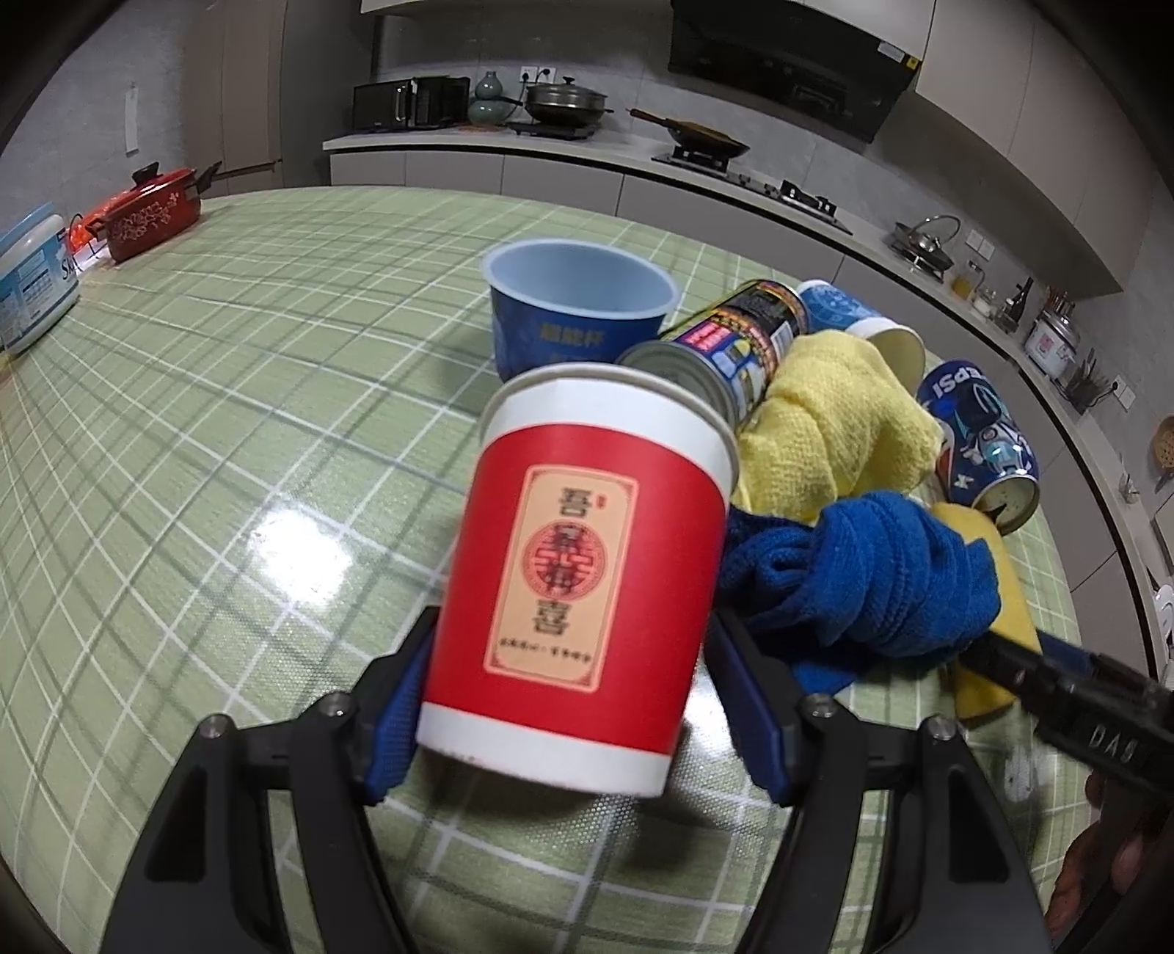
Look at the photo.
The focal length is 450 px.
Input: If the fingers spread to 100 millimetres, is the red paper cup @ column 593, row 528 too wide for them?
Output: no
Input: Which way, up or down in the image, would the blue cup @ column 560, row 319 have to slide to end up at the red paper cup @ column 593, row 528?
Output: down
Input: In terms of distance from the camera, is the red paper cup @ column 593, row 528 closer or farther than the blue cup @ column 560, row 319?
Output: closer
